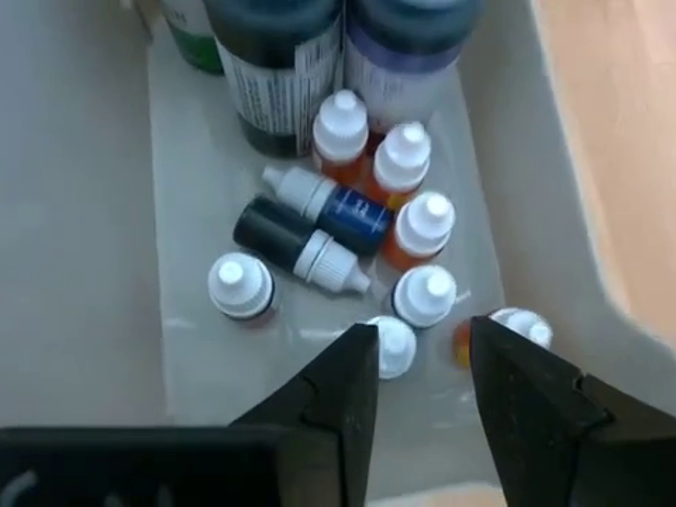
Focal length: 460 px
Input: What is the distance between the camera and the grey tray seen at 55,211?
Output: ~11.1 centimeters.
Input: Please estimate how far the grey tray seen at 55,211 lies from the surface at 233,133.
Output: ~8.1 centimeters.
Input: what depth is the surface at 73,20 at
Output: ~13.1 centimeters.
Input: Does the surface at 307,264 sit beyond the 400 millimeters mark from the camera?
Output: No.
